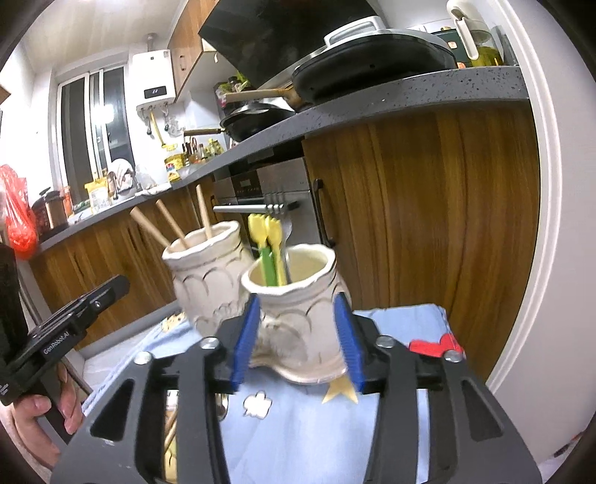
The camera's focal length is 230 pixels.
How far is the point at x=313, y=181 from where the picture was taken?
The point at x=313, y=181 sits about 47.3cm away.

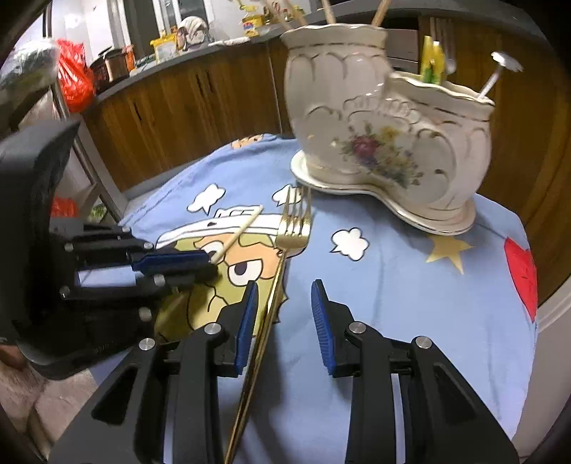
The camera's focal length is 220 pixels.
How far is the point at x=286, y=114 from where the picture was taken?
The point at x=286, y=114 sits about 121.3cm away.

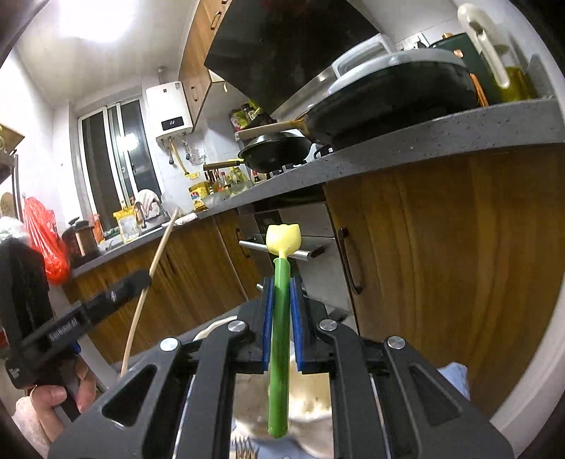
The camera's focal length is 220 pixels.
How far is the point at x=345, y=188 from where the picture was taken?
The point at x=345, y=188 sits about 37.0cm away.

